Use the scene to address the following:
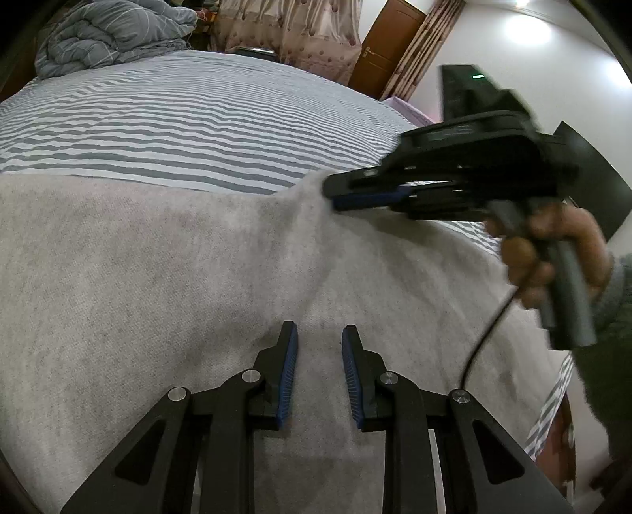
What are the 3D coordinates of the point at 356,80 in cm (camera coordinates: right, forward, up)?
(57.3, 269.9, 267.1)

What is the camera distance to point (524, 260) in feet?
0.342

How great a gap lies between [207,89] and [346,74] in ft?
11.053

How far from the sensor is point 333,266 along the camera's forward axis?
0.473ft

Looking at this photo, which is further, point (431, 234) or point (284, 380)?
point (431, 234)

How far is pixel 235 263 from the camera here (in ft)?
0.380

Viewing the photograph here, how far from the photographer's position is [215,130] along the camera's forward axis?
0.639 ft

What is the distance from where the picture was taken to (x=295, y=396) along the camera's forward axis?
9.6 cm

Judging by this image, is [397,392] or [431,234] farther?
[431,234]

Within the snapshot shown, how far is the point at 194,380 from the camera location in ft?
0.271

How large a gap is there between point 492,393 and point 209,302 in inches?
8.34

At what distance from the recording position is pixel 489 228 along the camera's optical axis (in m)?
0.133

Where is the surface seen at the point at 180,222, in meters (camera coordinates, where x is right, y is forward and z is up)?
(-0.072, 0.113, 0.023)

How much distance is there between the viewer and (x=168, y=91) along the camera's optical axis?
24.1 centimetres

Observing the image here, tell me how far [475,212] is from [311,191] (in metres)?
0.122

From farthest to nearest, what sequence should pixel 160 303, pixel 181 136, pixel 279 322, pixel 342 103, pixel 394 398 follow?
1. pixel 342 103
2. pixel 181 136
3. pixel 279 322
4. pixel 160 303
5. pixel 394 398

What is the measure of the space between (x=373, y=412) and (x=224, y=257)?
95 mm
